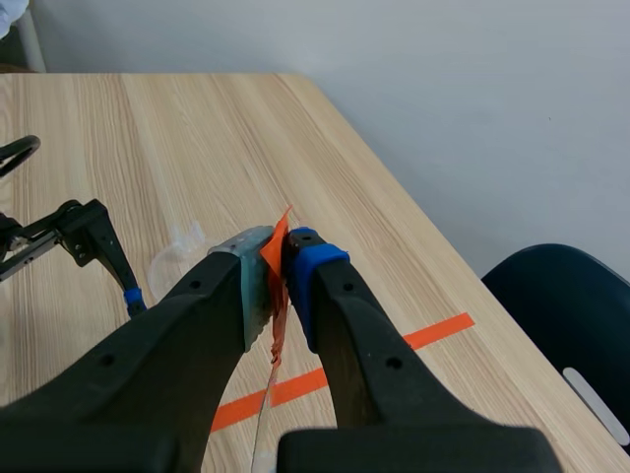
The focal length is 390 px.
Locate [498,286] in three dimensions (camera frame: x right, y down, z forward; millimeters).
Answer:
(281, 82, 606)

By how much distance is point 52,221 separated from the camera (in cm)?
23.9

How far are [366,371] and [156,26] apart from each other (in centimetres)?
100.2

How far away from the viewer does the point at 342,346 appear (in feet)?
0.258

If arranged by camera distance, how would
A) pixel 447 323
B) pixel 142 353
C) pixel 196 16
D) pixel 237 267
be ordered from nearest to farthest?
pixel 142 353
pixel 237 267
pixel 447 323
pixel 196 16

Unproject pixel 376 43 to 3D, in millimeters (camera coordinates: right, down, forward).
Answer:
(118, -402, 809)

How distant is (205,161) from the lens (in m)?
0.607

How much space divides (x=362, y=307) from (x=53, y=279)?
0.453 meters

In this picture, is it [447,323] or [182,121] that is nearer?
[447,323]

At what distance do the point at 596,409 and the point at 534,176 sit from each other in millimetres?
598

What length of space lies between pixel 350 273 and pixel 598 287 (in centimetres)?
57.7

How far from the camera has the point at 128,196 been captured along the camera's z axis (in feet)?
1.713

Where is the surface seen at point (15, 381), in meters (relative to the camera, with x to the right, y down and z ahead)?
(-0.276, 0.133, 0.343)

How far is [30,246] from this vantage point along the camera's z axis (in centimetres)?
23.8

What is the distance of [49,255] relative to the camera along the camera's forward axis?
17.13 inches

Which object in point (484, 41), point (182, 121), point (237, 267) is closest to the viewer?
point (237, 267)

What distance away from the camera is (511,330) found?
518mm

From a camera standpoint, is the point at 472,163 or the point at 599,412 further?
the point at 472,163

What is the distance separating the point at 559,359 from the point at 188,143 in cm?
65.7

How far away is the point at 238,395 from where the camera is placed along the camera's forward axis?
1.247ft

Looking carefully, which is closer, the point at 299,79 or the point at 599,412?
the point at 599,412

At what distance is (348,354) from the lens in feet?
0.240

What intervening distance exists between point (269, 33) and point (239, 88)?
6.13 inches
